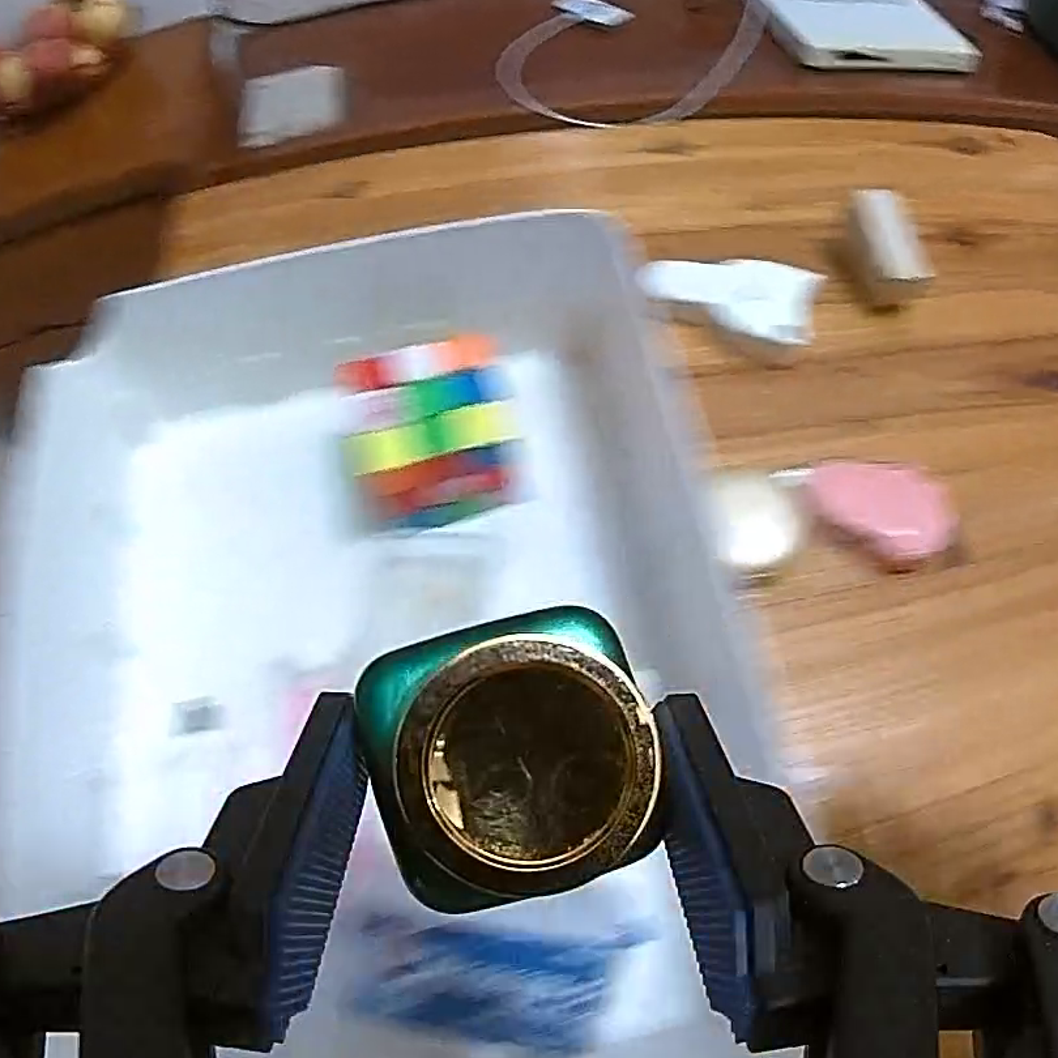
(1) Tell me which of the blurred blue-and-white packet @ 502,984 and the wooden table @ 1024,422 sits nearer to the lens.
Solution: the blurred blue-and-white packet
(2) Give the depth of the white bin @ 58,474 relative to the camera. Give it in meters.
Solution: It's about 0.285 m away.
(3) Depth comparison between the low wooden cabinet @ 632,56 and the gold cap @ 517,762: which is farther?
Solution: The low wooden cabinet is the farther one.
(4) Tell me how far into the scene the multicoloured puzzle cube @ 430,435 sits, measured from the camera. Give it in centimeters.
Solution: About 29.5 cm.
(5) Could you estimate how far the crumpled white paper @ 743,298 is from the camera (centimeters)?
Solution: Estimated at 36.8 cm.
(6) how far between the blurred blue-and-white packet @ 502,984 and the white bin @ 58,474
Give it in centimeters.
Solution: It's about 24.7 cm.
